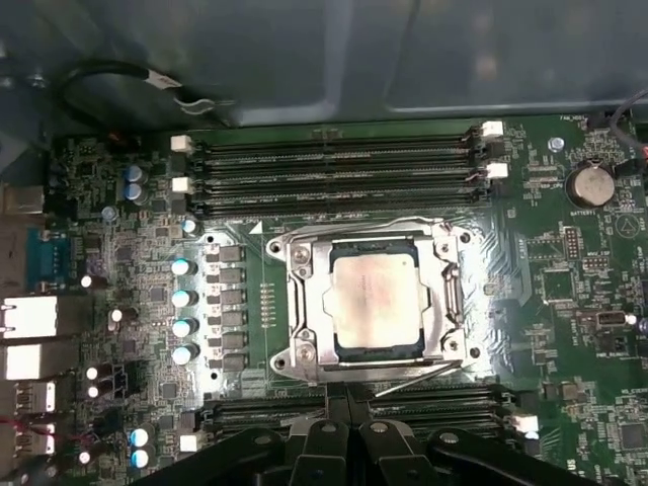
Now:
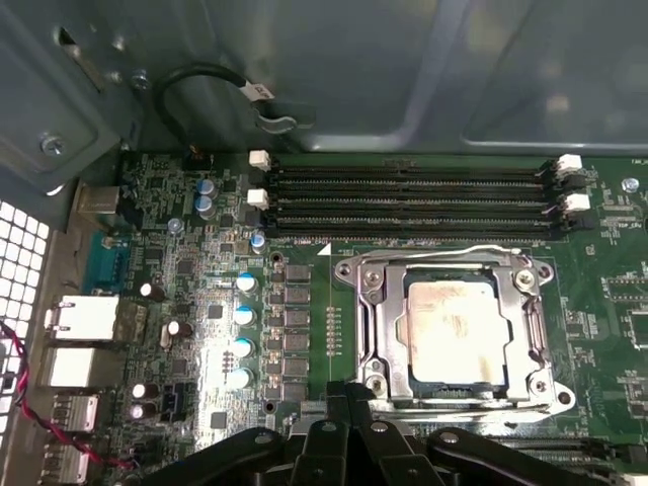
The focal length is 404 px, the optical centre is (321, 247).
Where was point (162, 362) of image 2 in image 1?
[113, 344]
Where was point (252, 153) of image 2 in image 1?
[173, 139]
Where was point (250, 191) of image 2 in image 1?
[174, 180]
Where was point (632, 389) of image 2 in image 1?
[537, 340]
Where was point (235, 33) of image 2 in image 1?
[122, 31]
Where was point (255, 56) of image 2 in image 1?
[151, 49]
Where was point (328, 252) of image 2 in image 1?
[259, 230]
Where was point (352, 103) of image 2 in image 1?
[267, 83]
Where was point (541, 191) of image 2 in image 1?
[465, 157]
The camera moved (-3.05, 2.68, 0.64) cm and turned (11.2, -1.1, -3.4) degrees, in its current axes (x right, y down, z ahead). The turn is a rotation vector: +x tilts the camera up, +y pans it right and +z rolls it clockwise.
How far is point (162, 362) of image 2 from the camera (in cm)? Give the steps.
In image 1: (113, 344)
Lens distortion: small
With the camera's turn undone = (113, 344) rotated by (-11.2, 1.1, 3.4) degrees = (101, 418)
Shift in x = 101 − 162 = -61 px
Pixels from centre = 101 − 321 = -220 px
Depth = (focal length × move right − pixels from centre × move ahead) / shift = (404 × (-3.05) − (-220) × 0.64) / (-61) = (-1232.2 − (-140.8)) / (-61) = -1091.4 / (-61) = 17.9 cm
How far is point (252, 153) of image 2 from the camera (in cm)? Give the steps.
In image 1: (173, 139)
Lens distortion: small
With the camera's turn undone = (173, 139) rotated by (-11.2, 1.1, 3.4) degrees = (191, 213)
Shift in x = 191 − 252 = -61 px
Pixels from centre = 191 − 321 = -130 px
Depth = (focal length × move right − pixels from centre × move ahead) / shift = (404 × (-3.05) − (-130) × 0.64) / (-61) = (-1232.2 − (-83.2)) / (-61) = -1149 / (-61) = 18.8 cm
